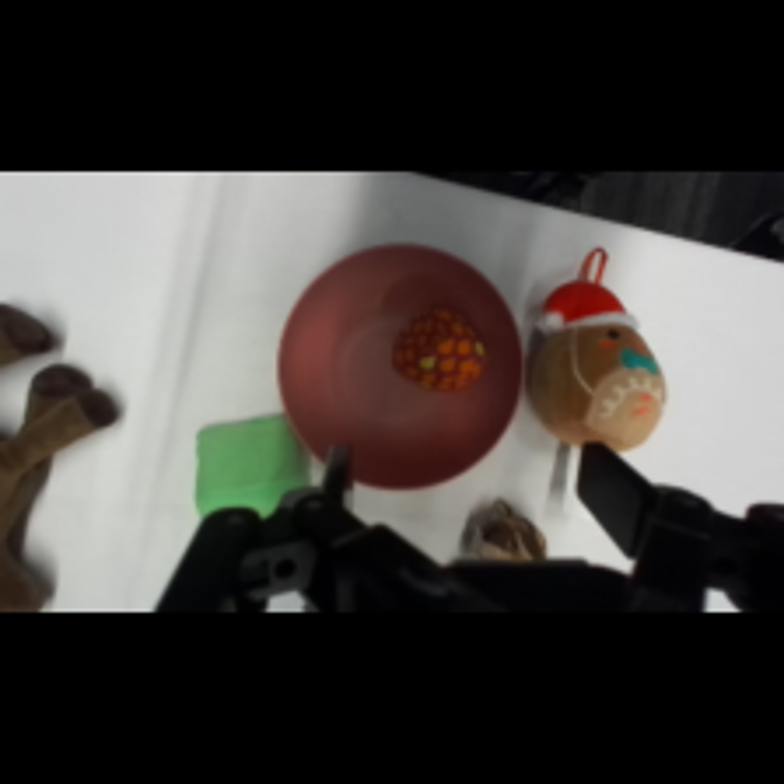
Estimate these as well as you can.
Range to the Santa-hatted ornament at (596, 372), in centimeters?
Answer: 29.9 centimeters
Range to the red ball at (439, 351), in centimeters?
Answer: 31.0 centimeters
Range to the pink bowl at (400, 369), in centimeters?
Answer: 33.2 centimeters
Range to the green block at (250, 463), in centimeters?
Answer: 31.4 centimeters
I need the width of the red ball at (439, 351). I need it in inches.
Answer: 2.5 inches
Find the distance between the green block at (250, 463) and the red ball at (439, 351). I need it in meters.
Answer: 0.163 meters
